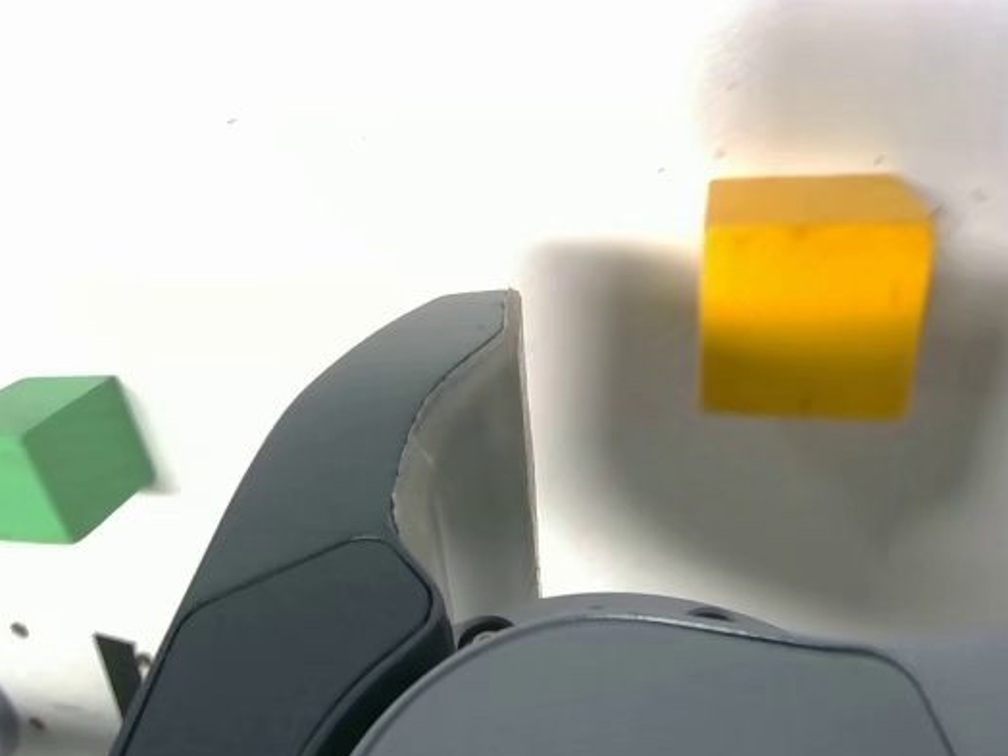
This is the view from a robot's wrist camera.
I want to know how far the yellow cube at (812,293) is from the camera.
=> 13.9 centimeters
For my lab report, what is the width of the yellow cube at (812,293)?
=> 4.0 centimeters
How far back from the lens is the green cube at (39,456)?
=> 21.9 centimeters
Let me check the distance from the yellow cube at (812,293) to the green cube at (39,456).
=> 21.4 centimeters
